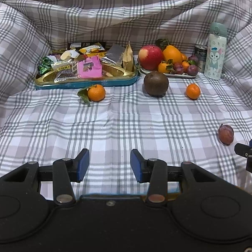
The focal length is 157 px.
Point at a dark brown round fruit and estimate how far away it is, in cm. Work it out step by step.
Position in the image: (156, 83)
Endpoints: (143, 80), (168, 88)
Apparent size = √((168 − 143)² + (88 − 80)²) = 26 px
True size ≈ 6.3 cm
Distance from the camera = focal length × true size / apparent size = 157 × 6.3 / 26 = 38.0 cm
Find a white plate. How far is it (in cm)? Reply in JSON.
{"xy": [170, 75], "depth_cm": 43.4}
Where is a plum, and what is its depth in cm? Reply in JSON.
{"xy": [226, 134], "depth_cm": 26.1}
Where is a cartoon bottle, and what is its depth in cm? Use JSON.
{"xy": [216, 51], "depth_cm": 38.4}
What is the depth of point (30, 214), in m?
0.046
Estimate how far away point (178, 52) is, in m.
0.440
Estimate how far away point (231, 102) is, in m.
0.360
